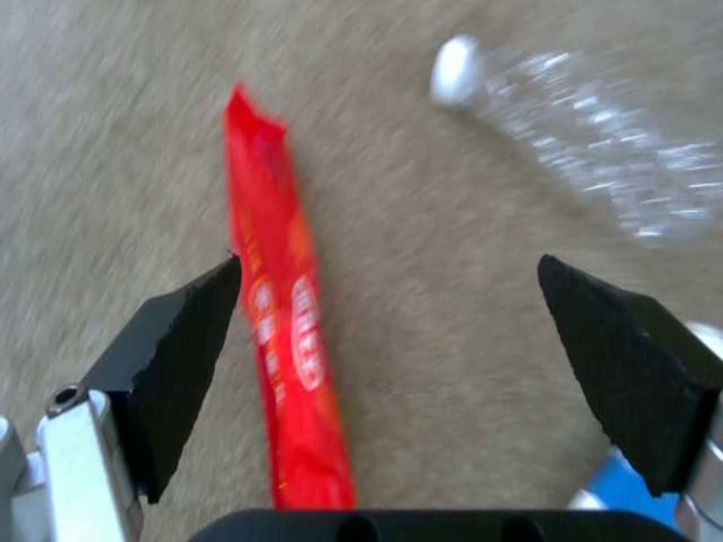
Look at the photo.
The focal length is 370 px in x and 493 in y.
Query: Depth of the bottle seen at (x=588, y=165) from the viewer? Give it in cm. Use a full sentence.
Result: The bottle seen at (x=588, y=165) appears at a camera distance of 23.1 centimetres.
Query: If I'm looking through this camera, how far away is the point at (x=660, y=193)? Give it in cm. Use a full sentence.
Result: Looking through the camera, the point at (x=660, y=193) is about 23.3 centimetres away.
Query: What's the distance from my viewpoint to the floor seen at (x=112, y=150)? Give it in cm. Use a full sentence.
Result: The z-distance from the camera to the floor seen at (x=112, y=150) is 25.5 centimetres.
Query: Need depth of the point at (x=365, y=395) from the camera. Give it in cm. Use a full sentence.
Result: From the lens, the point at (x=365, y=395) is about 21.8 centimetres away.
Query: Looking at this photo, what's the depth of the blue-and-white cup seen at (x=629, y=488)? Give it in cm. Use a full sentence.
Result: From where the picture was taken, the blue-and-white cup seen at (x=629, y=488) is about 18.0 centimetres away.
